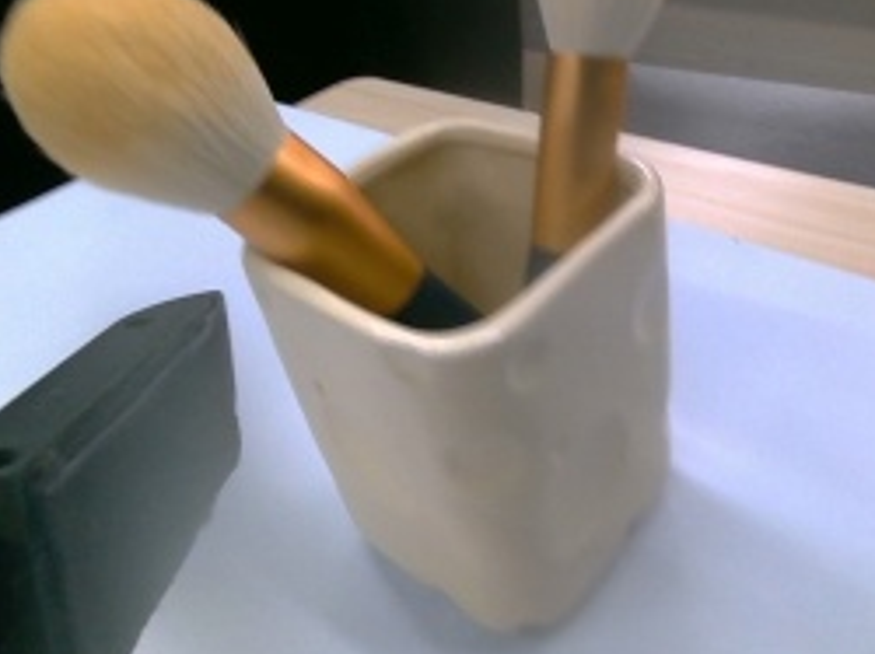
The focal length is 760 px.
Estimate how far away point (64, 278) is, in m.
0.389
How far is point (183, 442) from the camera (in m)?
0.076
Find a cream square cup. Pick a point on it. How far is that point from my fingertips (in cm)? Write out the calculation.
Where the fingertips would meet: pixel (573, 315), depth ≈ 11.2 cm
Cream square cup: pixel (491, 421), depth ≈ 15.2 cm
Forward = object depth - fingertip depth = 15.2 - 11.2 = 4.0 cm
Right of the fingertips ≈ -1.3 cm
Down from the fingertips ≈ 2.3 cm
Distance = √(forward² + right² + down²) = √(4.0² + (-1.3)² + 2.3²) = 4.8 cm
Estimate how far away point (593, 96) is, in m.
0.175
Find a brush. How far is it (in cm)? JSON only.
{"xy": [131, 75], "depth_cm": 14.4}
